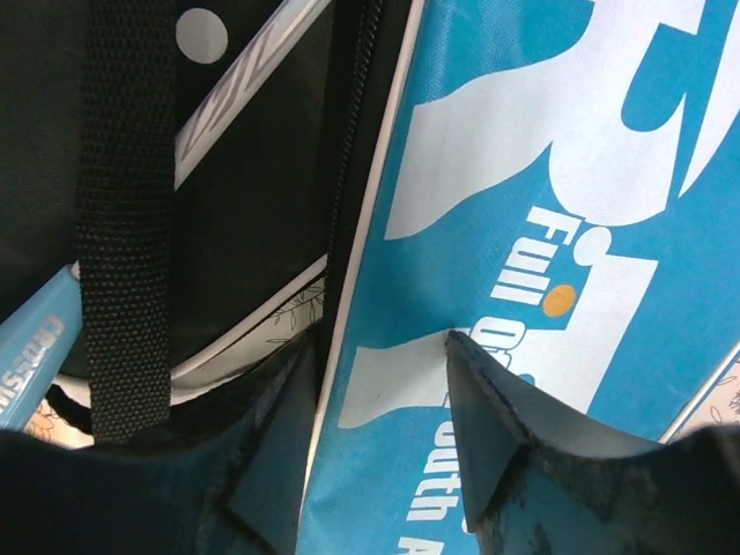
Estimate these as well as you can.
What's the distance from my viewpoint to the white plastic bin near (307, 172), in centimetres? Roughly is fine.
Can't see any white plastic bin
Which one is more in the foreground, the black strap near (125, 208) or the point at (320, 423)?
black strap near (125, 208)
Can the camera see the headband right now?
No
